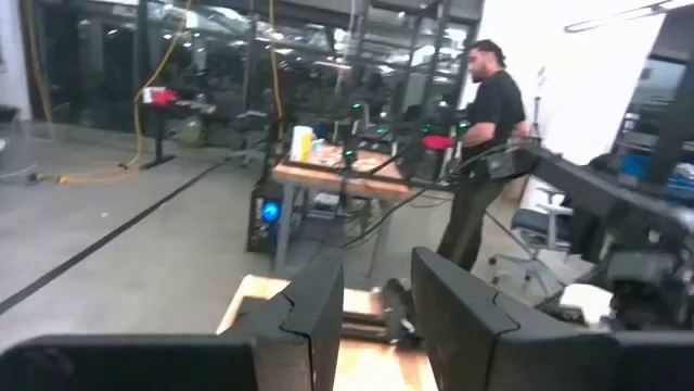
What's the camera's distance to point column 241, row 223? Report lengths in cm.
318
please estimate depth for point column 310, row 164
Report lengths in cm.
209
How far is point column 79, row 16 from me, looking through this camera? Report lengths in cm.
430
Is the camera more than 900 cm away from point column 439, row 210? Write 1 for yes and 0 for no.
0
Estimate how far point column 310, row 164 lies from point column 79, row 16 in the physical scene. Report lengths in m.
4.32
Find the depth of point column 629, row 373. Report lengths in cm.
4
